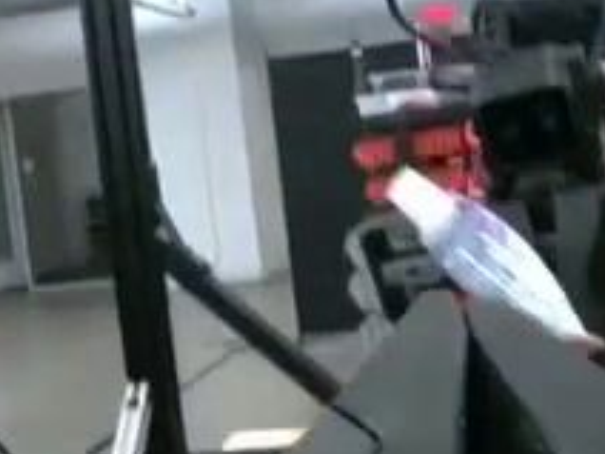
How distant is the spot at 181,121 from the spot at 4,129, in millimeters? They're about 910 mm apart.
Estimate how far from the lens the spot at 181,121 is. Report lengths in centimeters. It's 471.6 cm away.
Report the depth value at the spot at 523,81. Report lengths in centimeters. Looks like 41.7 cm.
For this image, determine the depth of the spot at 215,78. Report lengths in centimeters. 467.8 cm.
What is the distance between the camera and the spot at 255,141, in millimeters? Depth: 4647 mm.
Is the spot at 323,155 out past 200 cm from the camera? Yes
